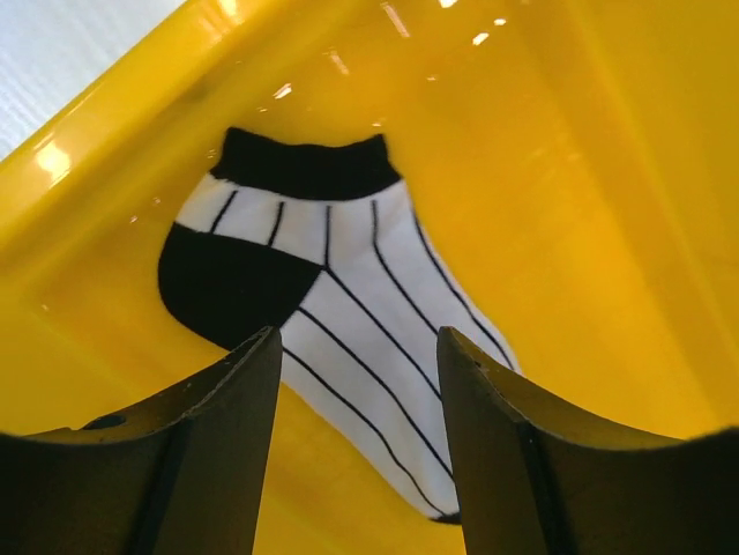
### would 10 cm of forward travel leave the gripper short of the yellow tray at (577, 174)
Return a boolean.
False

